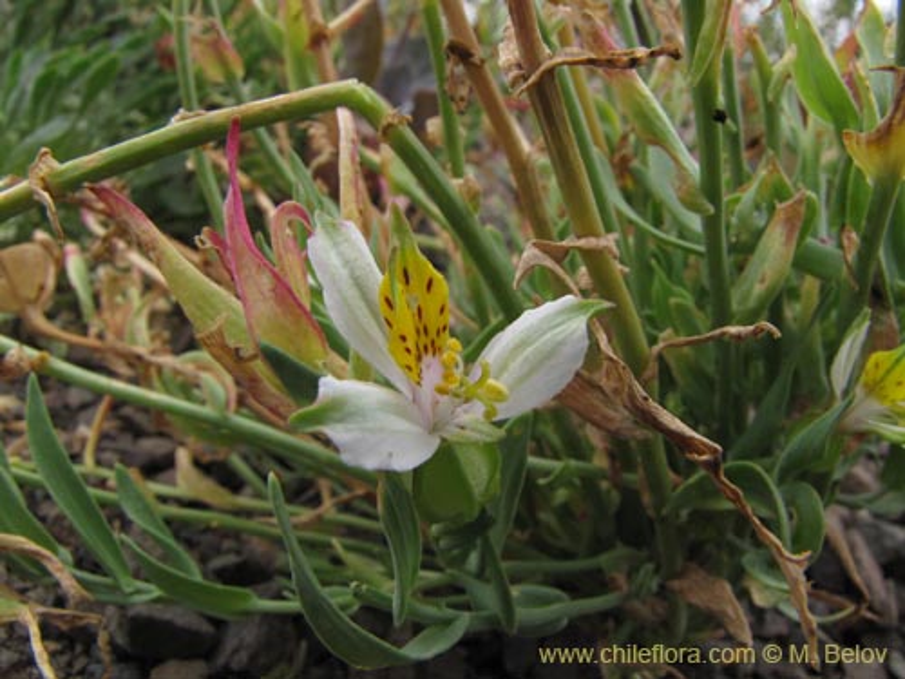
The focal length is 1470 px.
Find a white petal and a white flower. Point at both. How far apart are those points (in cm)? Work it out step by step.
White petal: pixel (353, 292), depth ≈ 18.0 cm
White flower: pixel (426, 355), depth ≈ 18.2 cm
Gap in the image plane ≈ 1.2 cm
Depth gap = 18.2 - 18.0 = 0.2 cm
Distance = sqrt(gap in the image plane^2 + depth gap^2) = sqrt(1.2^2 + 0.2^2) = 1.2 cm
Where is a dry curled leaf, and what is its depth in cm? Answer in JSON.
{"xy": [686, 444], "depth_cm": 18.4}
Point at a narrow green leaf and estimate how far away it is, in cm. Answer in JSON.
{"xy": [71, 489], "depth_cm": 21.9}
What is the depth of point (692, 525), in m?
0.25
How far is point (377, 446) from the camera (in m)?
0.17
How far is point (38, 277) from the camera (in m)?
0.25
